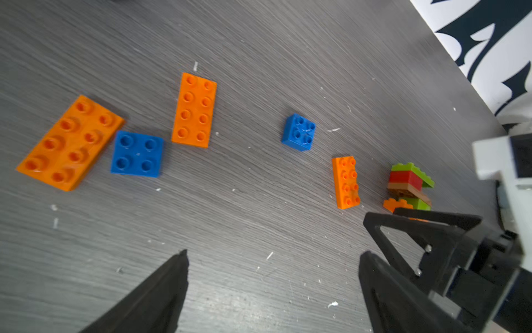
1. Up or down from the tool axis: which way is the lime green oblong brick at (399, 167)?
Down.
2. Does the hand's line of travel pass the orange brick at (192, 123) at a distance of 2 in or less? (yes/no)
No.
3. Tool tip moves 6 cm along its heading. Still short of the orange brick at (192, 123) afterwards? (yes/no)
Yes.
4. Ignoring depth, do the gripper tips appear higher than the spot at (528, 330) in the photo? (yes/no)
Yes.
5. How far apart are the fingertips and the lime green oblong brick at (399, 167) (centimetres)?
Approximately 29 cm.
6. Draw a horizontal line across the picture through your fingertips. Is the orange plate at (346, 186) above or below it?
Above.
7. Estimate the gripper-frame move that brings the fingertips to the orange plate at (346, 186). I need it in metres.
Right: 0.10 m, down: 0.05 m, forward: 0.14 m.
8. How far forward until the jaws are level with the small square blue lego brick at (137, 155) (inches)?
Approximately 3 in.
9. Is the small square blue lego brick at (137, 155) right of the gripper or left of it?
Left.
